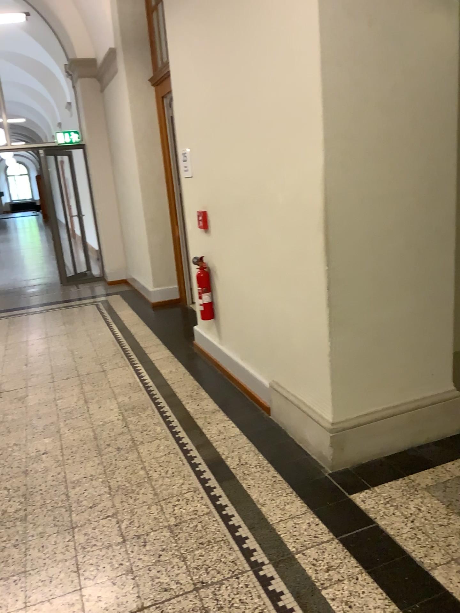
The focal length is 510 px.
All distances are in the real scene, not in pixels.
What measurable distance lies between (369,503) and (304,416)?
0.60 metres

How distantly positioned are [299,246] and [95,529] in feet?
5.36

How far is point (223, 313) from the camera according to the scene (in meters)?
3.84

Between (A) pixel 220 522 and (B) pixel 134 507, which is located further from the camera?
(B) pixel 134 507

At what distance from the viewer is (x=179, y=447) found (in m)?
2.93

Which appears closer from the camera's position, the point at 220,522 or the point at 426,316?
the point at 220,522

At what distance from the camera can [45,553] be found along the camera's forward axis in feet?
7.13

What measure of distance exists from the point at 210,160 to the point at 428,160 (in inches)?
61.9

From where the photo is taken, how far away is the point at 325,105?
2.20m

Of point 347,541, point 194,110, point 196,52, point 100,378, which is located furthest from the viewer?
point 100,378

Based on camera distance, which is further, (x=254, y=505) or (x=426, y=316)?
(x=426, y=316)

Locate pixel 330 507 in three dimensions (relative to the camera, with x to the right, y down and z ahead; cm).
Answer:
(45, 91, 229)

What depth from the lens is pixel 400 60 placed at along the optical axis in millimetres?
2307

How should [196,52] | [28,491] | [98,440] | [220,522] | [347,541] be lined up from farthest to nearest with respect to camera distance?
[196,52], [98,440], [28,491], [220,522], [347,541]

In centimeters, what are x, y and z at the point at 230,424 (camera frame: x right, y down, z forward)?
(-1, 74, 316)

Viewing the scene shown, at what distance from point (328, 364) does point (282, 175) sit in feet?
3.23

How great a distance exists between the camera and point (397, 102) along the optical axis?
235cm

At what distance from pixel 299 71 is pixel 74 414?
2572 mm

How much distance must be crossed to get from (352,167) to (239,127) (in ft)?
3.10

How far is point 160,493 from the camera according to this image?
2.51m

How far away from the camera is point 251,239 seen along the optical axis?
313 cm

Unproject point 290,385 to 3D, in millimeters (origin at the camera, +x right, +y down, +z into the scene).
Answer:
(338, 464, 2918)

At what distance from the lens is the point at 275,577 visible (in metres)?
1.91
